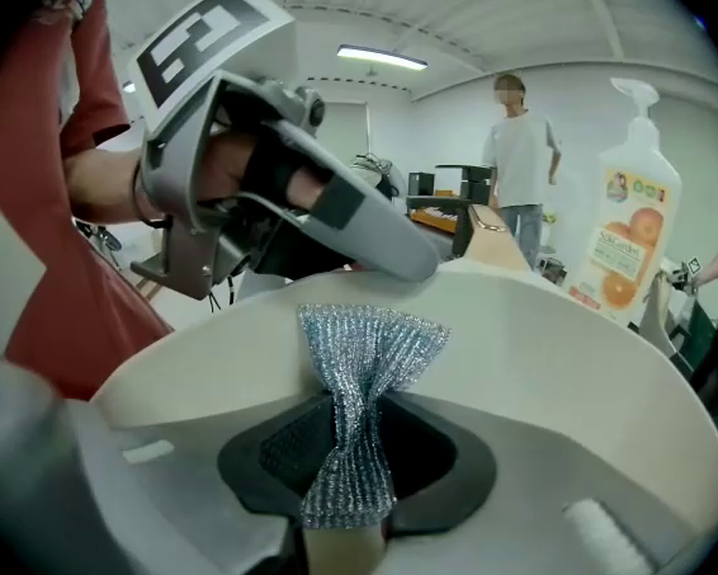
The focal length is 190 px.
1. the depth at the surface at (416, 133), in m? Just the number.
3.249
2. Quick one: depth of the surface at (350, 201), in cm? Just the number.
6.8
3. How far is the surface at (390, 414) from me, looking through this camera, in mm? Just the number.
84
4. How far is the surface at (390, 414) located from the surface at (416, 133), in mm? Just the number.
4653
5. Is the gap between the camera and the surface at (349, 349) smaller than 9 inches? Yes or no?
Yes
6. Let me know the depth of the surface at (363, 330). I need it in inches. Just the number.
4.1
